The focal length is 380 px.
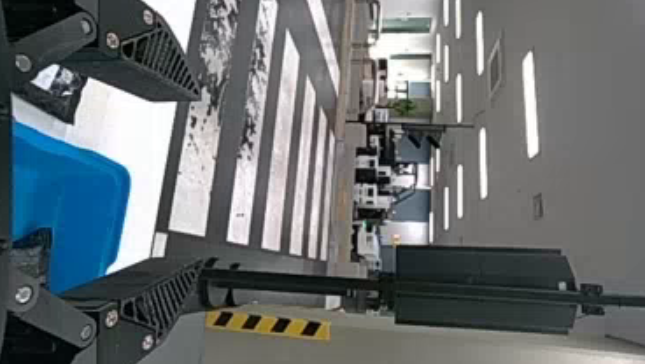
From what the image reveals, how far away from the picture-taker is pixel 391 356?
7.152 ft

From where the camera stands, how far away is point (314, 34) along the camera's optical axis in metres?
5.05

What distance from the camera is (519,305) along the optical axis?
5.030 feet

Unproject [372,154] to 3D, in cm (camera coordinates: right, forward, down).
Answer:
(127.5, 967.9, -69.5)

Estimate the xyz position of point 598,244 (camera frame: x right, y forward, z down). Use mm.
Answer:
(2128, 2872, 480)

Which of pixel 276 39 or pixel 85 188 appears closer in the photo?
pixel 85 188

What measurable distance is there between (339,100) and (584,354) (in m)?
5.66

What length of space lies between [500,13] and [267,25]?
4399mm

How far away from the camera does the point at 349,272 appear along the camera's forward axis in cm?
706.7

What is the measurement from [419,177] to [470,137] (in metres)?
3.44

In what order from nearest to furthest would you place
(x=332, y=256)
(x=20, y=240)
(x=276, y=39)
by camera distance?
1. (x=20, y=240)
2. (x=276, y=39)
3. (x=332, y=256)

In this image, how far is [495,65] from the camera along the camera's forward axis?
599.9cm

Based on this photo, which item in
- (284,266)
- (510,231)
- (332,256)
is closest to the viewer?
(284,266)

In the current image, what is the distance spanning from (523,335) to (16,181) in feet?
8.57

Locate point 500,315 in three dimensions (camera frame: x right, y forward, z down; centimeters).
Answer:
(73.7, 156.1, 55.6)

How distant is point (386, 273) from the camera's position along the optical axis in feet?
5.25

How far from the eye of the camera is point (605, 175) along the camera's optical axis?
2813 mm

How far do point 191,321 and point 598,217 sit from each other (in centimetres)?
302.2

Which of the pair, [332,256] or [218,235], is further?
[332,256]

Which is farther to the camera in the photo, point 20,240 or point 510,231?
point 510,231

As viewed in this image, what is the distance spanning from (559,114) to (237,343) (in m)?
3.55

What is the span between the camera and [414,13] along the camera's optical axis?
936.7 centimetres

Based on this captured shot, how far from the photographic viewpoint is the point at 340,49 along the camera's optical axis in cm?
701.0
